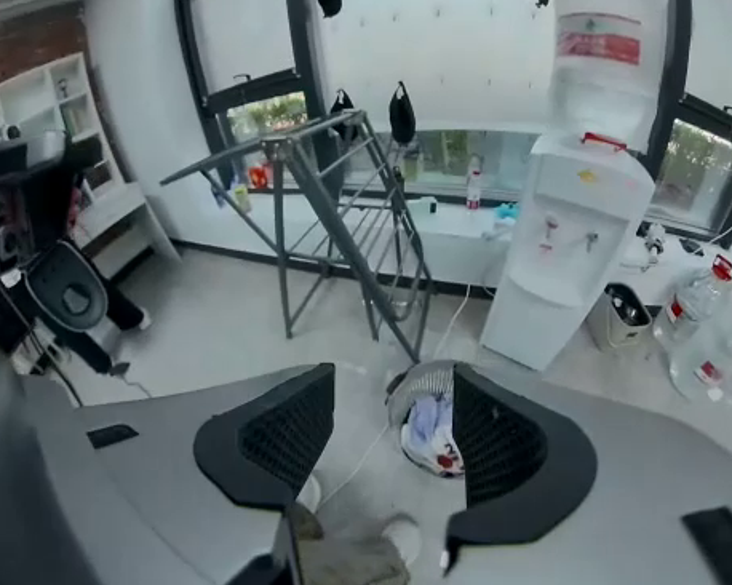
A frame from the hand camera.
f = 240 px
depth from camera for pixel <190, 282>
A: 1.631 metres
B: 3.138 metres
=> A
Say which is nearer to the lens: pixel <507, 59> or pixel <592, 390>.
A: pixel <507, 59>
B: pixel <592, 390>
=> A
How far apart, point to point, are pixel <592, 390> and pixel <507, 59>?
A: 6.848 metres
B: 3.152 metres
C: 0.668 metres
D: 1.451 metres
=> D
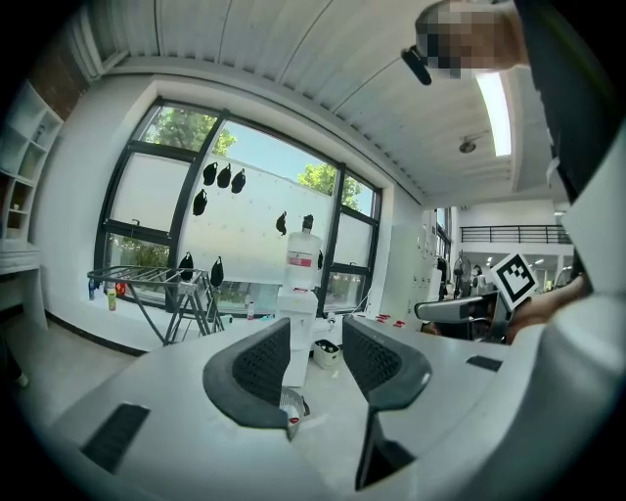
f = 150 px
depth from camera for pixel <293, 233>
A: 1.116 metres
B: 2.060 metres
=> A
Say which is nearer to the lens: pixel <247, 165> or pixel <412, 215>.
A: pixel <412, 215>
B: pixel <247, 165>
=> B
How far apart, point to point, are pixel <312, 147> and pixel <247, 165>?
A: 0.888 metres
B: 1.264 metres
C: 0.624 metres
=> A
